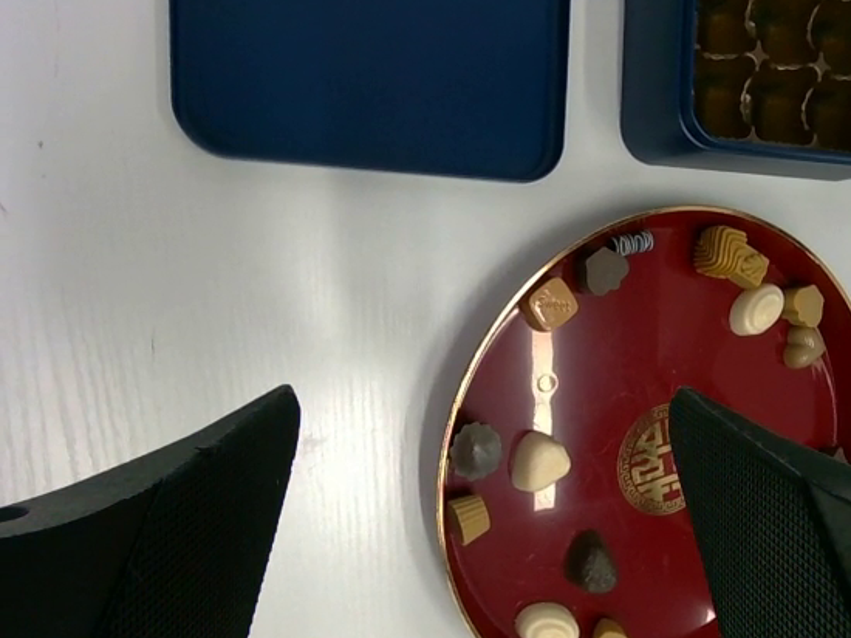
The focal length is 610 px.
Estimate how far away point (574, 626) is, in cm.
34.8
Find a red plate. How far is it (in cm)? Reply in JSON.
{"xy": [593, 381], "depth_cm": 34.8}
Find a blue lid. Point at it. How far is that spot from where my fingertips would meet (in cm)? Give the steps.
Where the fingertips would meet: at (482, 404), depth: about 14.9 cm
Blue lid: at (421, 64), depth: about 30.1 cm
Ahead = object depth - fingertip depth = 30.1 - 14.9 = 15.2 cm
Right of the fingertips: about -3.4 cm
Down from the fingertips: about -15.1 cm
Straight-line distance = sqrt(ahead^2 + right^2 + down^2) = sqrt(15.2^2 + (-3.4)^2 + (-15.1)^2) = 21.7 cm
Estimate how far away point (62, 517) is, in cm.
7.3
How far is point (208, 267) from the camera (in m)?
0.279
